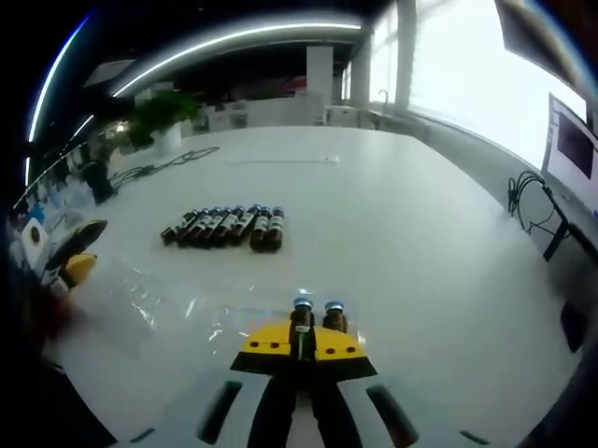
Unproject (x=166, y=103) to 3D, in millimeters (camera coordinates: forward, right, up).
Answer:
(519, -579, 515)

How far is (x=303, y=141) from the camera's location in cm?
62.1

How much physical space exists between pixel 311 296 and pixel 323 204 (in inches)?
6.23

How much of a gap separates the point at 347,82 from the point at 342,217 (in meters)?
5.093

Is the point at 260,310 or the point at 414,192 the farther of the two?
the point at 414,192

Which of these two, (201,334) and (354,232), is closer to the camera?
(201,334)

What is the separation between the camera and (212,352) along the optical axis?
0.122 meters

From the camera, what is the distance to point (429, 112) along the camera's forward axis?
1.259 meters

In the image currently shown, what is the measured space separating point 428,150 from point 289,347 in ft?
2.764

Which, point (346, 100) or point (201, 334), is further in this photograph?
point (346, 100)

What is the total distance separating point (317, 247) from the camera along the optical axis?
22.2 centimetres

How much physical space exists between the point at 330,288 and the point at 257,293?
0.068 meters

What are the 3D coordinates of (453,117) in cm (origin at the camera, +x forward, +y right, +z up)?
(96.1, 103.8, 81.0)

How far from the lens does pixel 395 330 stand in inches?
5.48

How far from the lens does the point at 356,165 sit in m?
0.436

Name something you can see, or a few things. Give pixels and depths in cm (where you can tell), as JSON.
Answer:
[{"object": "clear box", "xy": [177, 313]}, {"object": "small bottle", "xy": [301, 322], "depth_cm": 10.6}]

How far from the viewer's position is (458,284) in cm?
17.0

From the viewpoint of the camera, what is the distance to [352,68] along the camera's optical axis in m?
3.631
